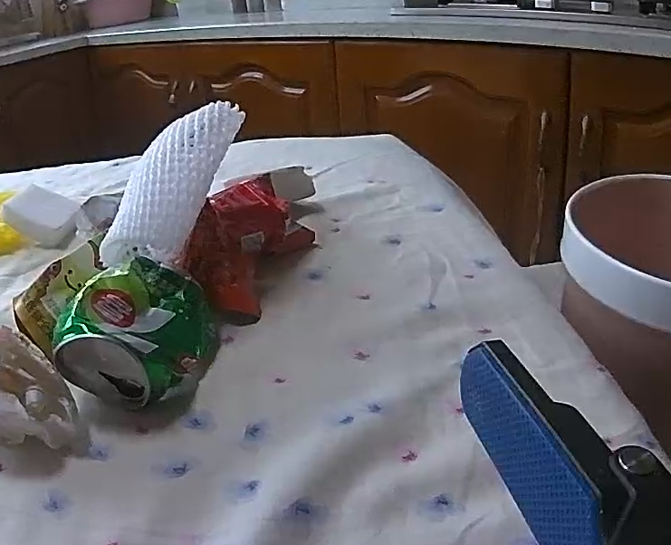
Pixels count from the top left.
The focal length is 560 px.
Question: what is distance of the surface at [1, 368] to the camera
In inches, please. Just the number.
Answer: 8.6

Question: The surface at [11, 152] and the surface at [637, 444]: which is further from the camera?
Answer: surface at [11, 152]

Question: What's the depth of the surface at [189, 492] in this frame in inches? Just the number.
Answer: 8.6

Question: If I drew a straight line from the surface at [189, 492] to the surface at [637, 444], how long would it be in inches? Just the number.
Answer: 7.8

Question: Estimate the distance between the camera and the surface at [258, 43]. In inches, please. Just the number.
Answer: 44.0

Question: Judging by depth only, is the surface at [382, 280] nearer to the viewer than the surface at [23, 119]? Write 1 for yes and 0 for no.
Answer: 1

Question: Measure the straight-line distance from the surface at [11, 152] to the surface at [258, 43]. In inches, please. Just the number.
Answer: 32.2

